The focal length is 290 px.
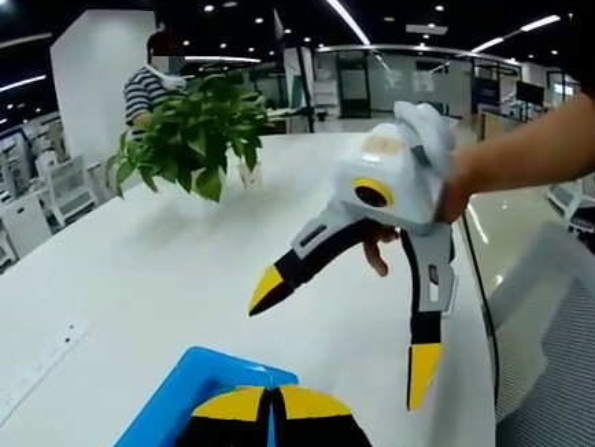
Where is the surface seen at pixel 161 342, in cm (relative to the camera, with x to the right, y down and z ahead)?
(-18.4, 15.9, 33.8)

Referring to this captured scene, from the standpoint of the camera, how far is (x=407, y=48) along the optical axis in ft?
16.200

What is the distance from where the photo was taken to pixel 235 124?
60.4cm

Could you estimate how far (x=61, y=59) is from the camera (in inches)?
86.24

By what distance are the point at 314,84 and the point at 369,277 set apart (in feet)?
20.144

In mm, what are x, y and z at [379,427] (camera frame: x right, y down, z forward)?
(84, 191, 220)

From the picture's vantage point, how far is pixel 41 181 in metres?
2.052

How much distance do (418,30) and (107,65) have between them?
17.739ft

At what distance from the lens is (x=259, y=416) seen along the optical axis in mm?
80

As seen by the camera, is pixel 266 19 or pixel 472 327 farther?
pixel 266 19

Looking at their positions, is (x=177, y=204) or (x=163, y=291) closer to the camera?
(x=163, y=291)

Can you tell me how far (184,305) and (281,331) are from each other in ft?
0.537

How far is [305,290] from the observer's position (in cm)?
42.4

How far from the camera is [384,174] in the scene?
0.166 meters

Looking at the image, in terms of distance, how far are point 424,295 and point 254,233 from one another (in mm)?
453

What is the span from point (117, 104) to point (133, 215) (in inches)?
101.68

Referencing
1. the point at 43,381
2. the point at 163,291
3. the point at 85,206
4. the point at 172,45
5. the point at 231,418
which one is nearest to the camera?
the point at 231,418

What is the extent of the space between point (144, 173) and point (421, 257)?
631 millimetres

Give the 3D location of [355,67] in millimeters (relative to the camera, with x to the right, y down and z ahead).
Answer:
(1281, -3302, 5427)

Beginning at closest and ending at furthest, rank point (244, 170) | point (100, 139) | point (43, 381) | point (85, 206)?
1. point (43, 381)
2. point (244, 170)
3. point (85, 206)
4. point (100, 139)

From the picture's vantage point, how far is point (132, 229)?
0.694 m

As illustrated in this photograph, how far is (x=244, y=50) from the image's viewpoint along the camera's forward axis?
15.766ft

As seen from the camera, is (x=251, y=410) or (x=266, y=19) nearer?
(x=251, y=410)
